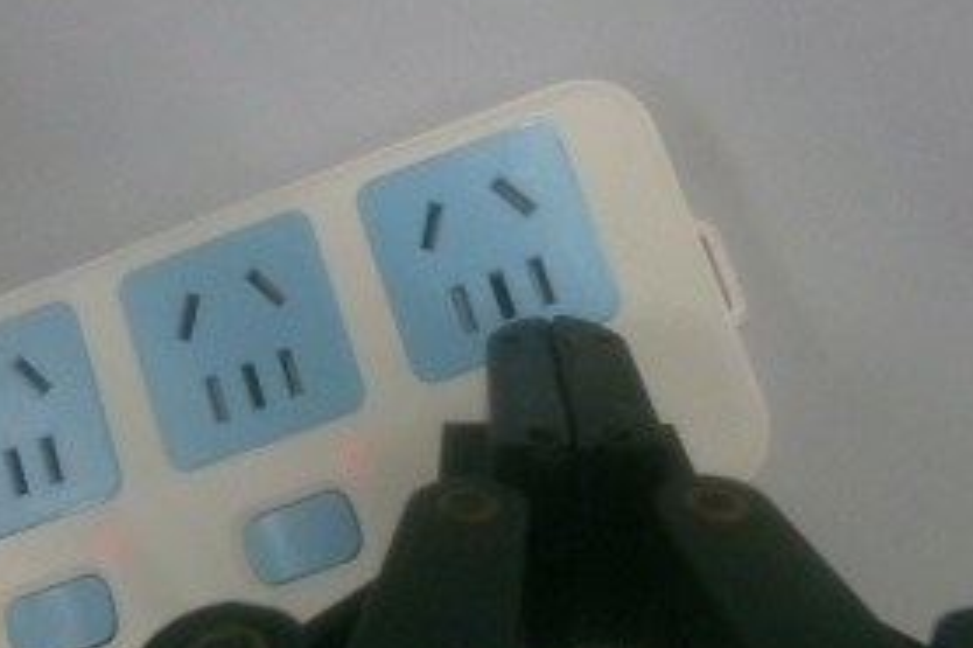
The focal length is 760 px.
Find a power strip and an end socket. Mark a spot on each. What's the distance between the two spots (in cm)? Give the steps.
Power strip: pixel (267, 418), depth ≈ 12.0 cm
End socket: pixel (484, 267), depth ≈ 12.0 cm
Gap across the image ≈ 4.2 cm
Depth gap = 12.0 - 12.0 = 0.0 cm
Straight-line distance = √(gap across the image² + depth gap²) = √(4.2² + 0.0²) = 4.2 cm
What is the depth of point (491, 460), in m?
0.08
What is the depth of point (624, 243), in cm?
11.9
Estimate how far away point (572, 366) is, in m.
0.09
